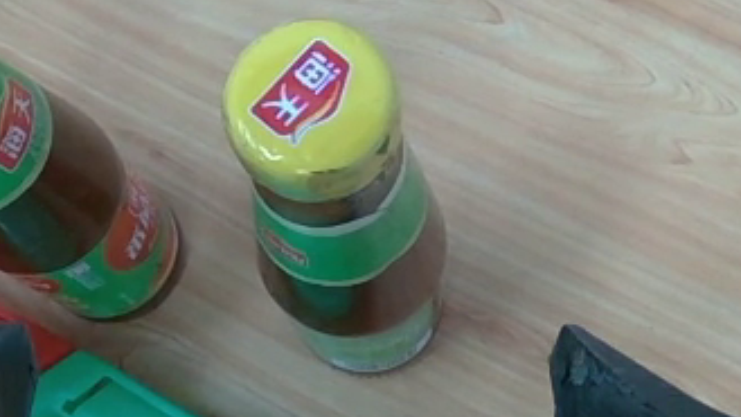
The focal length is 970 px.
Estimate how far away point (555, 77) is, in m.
0.37
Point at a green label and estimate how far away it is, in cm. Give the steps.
Pixel: (325, 253)
Endpoints: (264, 252), (426, 206)
Span in pixels = sqrt((426 - 264)**2 + (252 - 206)**2) = 168 px
Physical span ~ 3.9 cm
Depth = focal length * physical span / span in pixels = 970 * 3.9 / 168 = 22.5 cm
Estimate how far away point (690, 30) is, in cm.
37.3
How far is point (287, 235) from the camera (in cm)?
21.0
